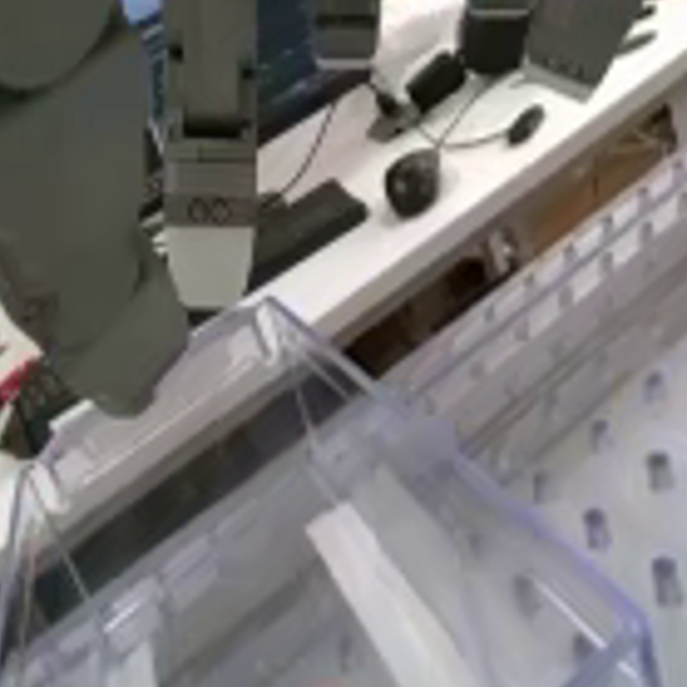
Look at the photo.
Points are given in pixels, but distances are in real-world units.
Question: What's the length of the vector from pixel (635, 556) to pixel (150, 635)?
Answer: 17 cm.

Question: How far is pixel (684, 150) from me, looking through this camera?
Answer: 37 cm.

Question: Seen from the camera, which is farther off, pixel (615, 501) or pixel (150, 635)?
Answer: Pixel (150, 635).

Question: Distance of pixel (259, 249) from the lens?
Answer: 80 cm.

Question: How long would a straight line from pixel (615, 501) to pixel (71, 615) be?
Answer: 19 cm.

